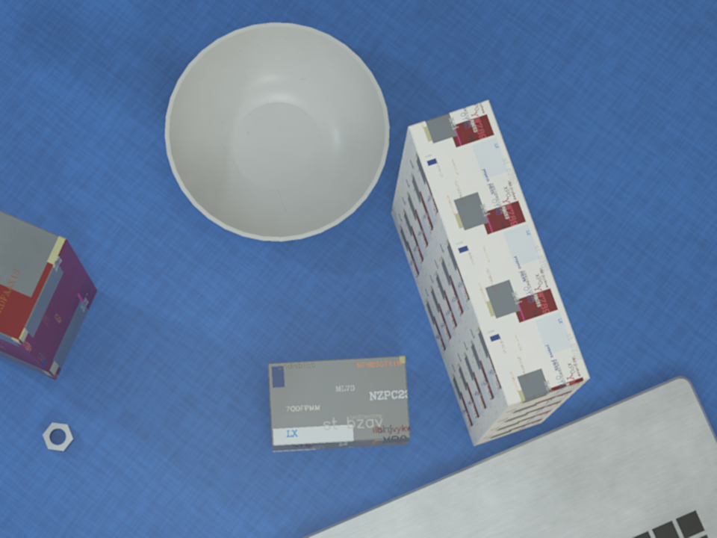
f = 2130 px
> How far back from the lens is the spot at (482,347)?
1.31 meters
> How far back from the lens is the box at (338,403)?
1.50 meters
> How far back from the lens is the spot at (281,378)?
1.51 meters
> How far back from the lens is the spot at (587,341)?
1.57 meters
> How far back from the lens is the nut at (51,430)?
1.54 meters
